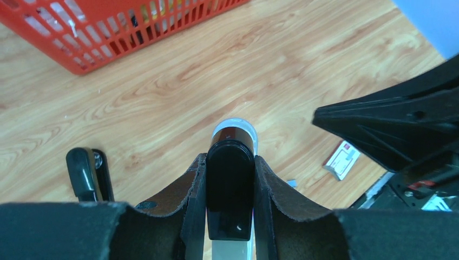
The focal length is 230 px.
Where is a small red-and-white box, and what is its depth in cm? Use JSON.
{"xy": [338, 164], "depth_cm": 41.5}
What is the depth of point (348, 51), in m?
0.503
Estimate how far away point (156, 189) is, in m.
0.366
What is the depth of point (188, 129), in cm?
40.0
